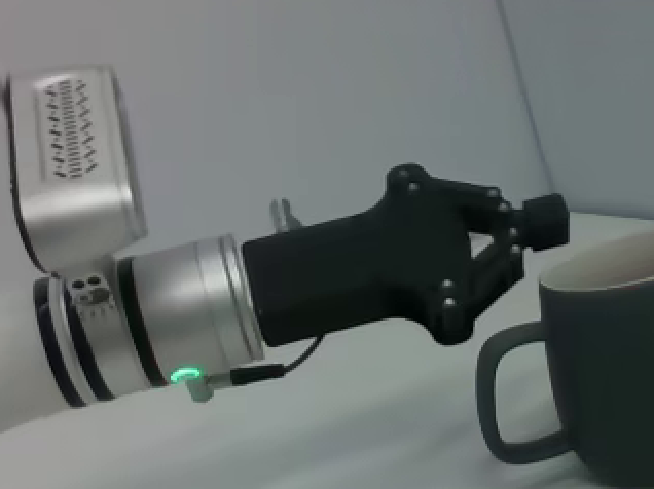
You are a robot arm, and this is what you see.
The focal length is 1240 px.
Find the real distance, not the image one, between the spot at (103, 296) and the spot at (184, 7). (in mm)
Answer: 417 millimetres
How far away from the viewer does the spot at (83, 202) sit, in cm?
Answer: 48.0 centimetres
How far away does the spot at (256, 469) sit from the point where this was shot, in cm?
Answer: 64.8 centimetres
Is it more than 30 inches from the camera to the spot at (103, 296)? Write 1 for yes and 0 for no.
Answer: 0
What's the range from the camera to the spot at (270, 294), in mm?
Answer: 520 millimetres
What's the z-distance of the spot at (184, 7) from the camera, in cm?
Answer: 89.0 centimetres
